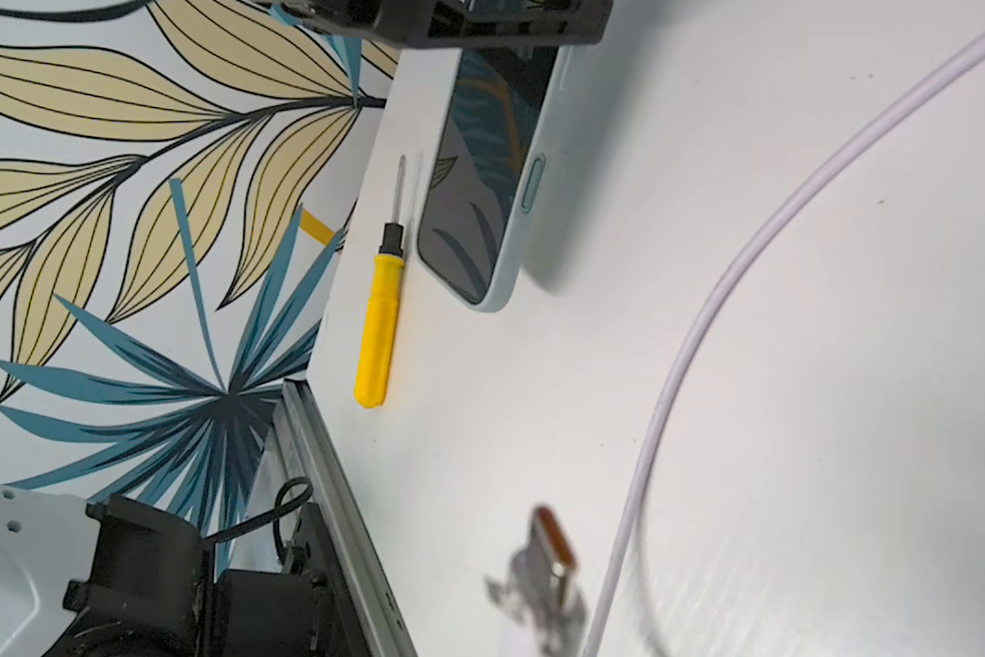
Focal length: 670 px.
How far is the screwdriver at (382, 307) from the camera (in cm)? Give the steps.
Real size ~ 15.9 cm
Opposite edges: (368, 406), (405, 158)
Size in the image = sqrt((405 - 368)**2 + (406 - 158)**2) = 251 px
Distance from the camera = focal length * real size / size in the image = 670 * 15.9 / 251 = 42.4 cm
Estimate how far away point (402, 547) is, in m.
0.36
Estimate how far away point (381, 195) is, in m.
0.53
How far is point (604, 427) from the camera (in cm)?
23.5
